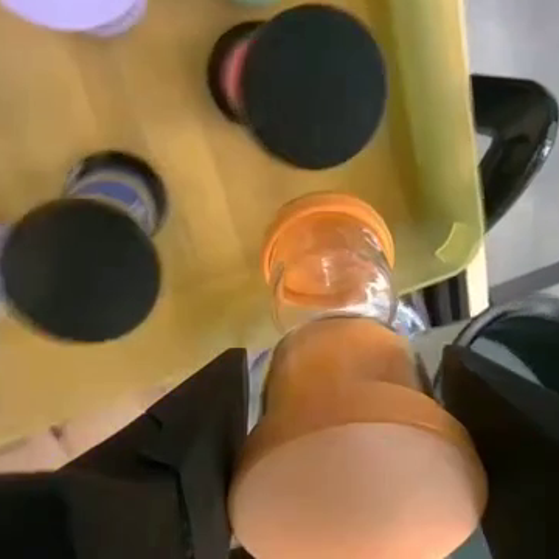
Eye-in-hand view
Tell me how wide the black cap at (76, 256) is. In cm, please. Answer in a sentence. It's about 4.4 cm across.
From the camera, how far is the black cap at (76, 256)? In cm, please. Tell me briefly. Somewhere near 14.7 cm.
